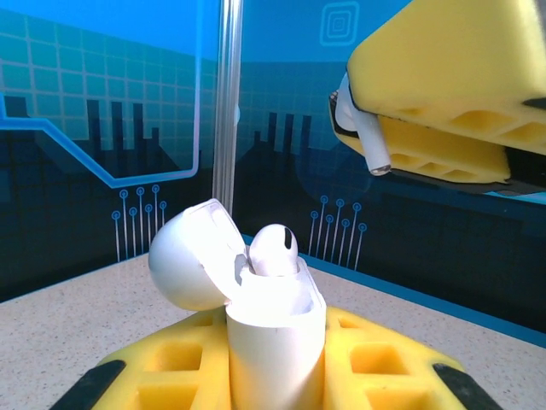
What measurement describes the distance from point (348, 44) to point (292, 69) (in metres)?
0.128

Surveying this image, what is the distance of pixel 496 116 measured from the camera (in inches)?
2.92

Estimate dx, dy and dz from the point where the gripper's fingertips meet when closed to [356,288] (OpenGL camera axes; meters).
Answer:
(0.151, -0.119, -0.515)

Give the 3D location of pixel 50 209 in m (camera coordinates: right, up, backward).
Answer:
(-0.361, -0.008, -0.535)

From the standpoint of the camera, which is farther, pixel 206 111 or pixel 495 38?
pixel 206 111

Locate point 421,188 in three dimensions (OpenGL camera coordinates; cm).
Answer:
(26.9, 2.9, -60.1)

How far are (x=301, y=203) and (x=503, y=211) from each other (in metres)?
0.377

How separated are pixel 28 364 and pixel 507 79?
1.620 ft

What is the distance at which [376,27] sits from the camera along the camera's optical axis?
1.955 feet

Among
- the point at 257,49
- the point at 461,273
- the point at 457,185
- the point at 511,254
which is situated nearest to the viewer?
the point at 457,185

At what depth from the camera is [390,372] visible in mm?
64

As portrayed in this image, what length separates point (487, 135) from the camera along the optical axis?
8.0 centimetres

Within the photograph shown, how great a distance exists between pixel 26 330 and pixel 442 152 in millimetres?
525

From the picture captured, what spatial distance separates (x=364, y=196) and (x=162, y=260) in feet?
2.060

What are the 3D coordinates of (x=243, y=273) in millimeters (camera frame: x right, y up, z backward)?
(-7, -17, -79)

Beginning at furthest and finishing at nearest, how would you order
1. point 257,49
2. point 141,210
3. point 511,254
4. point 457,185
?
point 257,49
point 141,210
point 511,254
point 457,185

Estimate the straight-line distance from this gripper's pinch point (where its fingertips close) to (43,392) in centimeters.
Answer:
38.0

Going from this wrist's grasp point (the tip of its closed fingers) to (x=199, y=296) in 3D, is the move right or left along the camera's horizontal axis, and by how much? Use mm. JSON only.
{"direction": "left", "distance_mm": 17}

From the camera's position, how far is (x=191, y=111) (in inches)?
28.86

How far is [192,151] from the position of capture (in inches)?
29.92

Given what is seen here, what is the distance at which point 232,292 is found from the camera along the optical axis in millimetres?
71

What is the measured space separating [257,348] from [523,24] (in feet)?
0.253

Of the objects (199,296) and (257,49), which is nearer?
(199,296)

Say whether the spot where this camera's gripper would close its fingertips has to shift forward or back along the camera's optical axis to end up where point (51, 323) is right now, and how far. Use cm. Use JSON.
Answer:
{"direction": "forward", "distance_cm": 35.2}

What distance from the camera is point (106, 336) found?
1.406ft

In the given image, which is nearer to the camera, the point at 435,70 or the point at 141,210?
the point at 435,70

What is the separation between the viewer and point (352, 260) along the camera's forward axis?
700 mm
